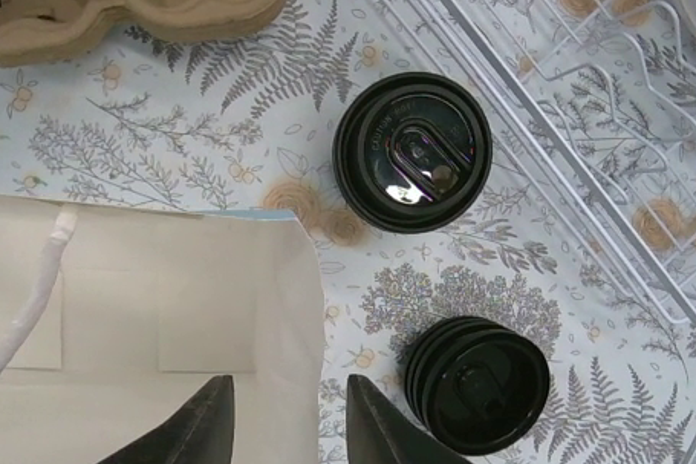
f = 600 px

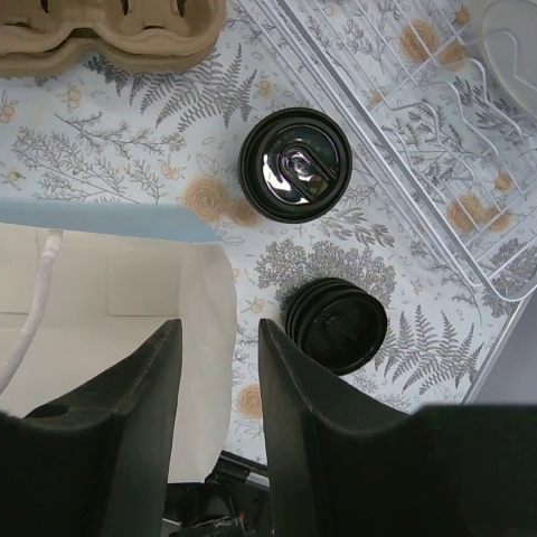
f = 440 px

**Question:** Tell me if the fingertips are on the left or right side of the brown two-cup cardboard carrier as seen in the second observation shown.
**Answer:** Right

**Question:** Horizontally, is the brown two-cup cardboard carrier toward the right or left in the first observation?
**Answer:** Left

